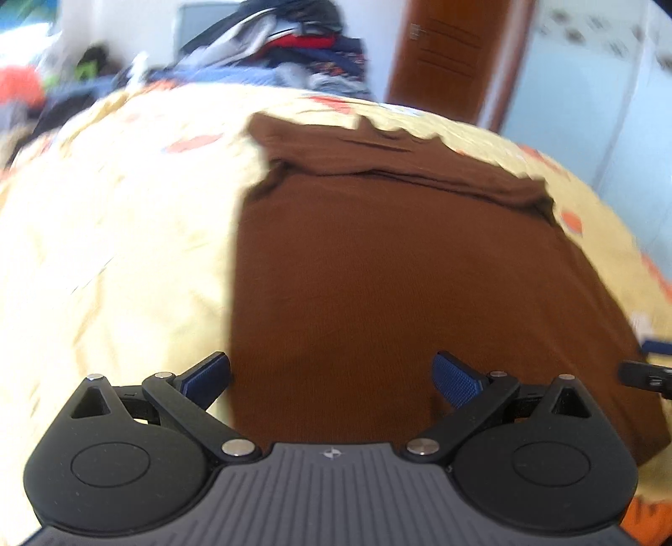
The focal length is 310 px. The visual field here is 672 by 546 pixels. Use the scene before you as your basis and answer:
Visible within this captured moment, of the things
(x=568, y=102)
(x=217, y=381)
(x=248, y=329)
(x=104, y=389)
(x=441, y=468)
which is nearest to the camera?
(x=441, y=468)

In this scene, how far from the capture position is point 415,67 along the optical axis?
2.07m

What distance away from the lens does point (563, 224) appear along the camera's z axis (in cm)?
36.4

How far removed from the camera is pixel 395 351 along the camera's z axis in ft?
0.55

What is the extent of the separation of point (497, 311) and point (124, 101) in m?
0.73

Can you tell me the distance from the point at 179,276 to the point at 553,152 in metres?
1.45

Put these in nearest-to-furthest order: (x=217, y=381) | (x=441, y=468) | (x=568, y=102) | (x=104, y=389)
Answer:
(x=441, y=468), (x=104, y=389), (x=217, y=381), (x=568, y=102)

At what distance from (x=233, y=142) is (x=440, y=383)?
0.36 metres

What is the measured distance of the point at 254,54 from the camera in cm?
152.7

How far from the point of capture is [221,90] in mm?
599

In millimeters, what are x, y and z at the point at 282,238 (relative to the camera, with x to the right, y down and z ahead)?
(-35, -30, 223)

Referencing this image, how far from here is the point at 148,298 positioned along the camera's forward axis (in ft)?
0.55

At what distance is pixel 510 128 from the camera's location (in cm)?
132.2

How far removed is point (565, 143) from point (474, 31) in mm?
1751

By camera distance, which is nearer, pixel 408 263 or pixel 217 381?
pixel 217 381

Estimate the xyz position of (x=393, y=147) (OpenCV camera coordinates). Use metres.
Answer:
(0.084, -0.178, 0.389)

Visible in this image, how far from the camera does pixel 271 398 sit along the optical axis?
0.448ft

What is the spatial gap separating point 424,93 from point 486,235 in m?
2.55

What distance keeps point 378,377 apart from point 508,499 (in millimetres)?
116

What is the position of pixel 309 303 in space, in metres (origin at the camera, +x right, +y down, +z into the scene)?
(-0.012, 0.014, 0.183)

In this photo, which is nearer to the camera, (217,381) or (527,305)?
(217,381)

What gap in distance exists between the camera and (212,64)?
1502mm

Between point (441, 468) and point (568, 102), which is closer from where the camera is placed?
point (441, 468)
